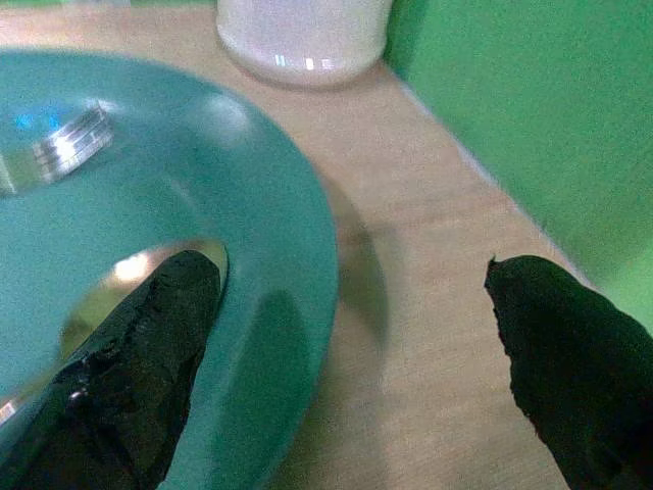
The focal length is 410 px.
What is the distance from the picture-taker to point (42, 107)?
0.182m

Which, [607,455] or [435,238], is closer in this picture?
[607,455]

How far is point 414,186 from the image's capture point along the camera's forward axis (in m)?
0.202

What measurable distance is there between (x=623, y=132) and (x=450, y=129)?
9.4cm

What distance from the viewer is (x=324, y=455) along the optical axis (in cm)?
11.5

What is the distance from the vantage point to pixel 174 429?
0.073 m

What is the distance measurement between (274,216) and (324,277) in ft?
0.102

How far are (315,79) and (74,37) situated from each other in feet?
0.479

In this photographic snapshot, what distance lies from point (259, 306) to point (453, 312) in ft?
0.238

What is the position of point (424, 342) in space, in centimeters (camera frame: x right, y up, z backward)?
(3.5, -3.5, -14.3)

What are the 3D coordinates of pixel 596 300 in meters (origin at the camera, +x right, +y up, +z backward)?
(0.049, -0.011, -0.075)

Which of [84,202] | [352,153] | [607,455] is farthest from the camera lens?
[352,153]

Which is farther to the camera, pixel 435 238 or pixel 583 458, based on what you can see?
pixel 435 238

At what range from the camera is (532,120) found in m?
0.189

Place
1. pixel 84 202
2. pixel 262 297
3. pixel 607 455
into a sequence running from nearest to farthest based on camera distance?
pixel 607 455, pixel 262 297, pixel 84 202

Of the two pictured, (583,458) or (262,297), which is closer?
(583,458)

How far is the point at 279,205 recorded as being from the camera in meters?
0.147

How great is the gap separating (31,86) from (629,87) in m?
0.246

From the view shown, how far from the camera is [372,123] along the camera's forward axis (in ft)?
0.773

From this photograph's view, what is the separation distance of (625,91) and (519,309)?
0.120 m

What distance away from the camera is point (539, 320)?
0.079m

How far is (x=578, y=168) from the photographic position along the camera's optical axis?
0.572 feet

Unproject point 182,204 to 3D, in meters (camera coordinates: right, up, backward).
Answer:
(-0.057, 0.015, -0.165)
